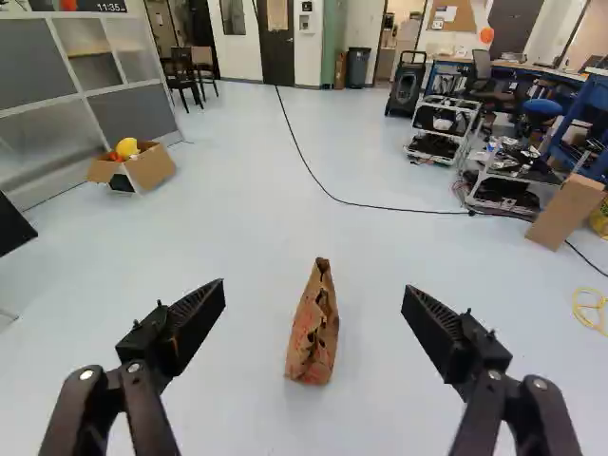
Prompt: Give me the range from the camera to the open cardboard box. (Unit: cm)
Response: 191 cm

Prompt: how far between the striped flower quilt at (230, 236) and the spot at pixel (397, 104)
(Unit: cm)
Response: Not in view

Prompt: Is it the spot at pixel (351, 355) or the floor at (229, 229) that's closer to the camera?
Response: The spot at pixel (351, 355)

